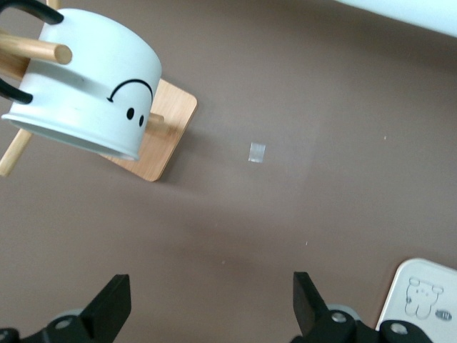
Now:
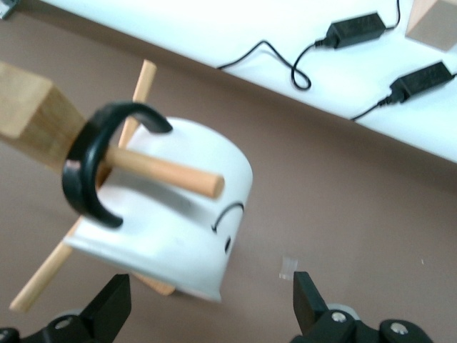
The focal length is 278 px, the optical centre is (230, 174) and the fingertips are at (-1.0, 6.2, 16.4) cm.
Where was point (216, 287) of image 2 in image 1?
[128, 147]
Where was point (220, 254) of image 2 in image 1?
[122, 119]
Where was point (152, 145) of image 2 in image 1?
[50, 34]
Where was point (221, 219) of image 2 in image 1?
[117, 92]
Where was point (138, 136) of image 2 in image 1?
[43, 29]
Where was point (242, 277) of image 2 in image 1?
[215, 163]
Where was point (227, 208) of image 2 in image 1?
[122, 83]
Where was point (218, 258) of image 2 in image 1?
[119, 122]
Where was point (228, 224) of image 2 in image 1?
[127, 97]
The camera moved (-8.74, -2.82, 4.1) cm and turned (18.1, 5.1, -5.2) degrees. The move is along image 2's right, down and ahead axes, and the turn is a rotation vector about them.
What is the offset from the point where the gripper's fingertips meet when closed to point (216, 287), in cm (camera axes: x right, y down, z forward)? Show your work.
Same point in image 1: (128, 147)
Lens distortion: small
Corrected for the turn = (128, 147) rotated by (-18.1, -5.1, 5.2) degrees = (96, 226)
Disparity in x = 96 − 216 = -120 px
Pixels from centre = 96 − 230 = -134 px
Depth = (focal length × move right − pixels from centre × move ahead) ÷ disparity = (278 × (-8.74) − (-134) × 4.1) ÷ (-120) = (-2429.72 − (-549.4)) ÷ (-120) = -1880.32 ÷ (-120) = 15.7 cm
Right of the camera = (x − centre x) × depth ÷ focal length = (216 − 230) × 15.7 ÷ 278 = -0.8 cm
Down from the camera = (y − centre y) × depth ÷ focal length = (287 − 174) × 15.7 ÷ 278 = 6.4 cm
Offset = (right, down, depth) − fingertips = (-0.8, 6.4, 15.7) − (-1.0, 6.2, 16.4) = (0.2, 0.2, -0.7) cm
Between the fingers? yes
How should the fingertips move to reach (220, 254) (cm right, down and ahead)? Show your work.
Same point in image 1: (122, 119)
Lens distortion: small
Corrected for the turn = (122, 119) rotated by (-18.1, -5.1, 5.2) degrees = (96, 196)
Disparity in x = 96 − 220 = -124 px
Pixels from centre = 96 − 230 = -134 px
Depth = (focal length × move right − pixels from centre × move ahead) ÷ disparity = (278 × (-8.74) − (-134) × 4.1) ÷ (-124) = (-2429.72 − (-549.4)) ÷ (-124) = -1880.32 ÷ (-124) = 15.2 cm
Right of the camera = (x − centre x) × depth ÷ focal length = (220 − 230) × 15.2 ÷ 278 = -0.5 cm
Down from the camera = (y − centre y) × depth ÷ focal length = (254 − 174) × 15.2 ÷ 278 = 4.4 cm
Offset = (right, down, depth) − fingertips = (-0.5, 4.4, 15.2) − (-1.0, 6.2, 16.4) = (0.5, -1.8, -1.2) cm
Between the fingers? no
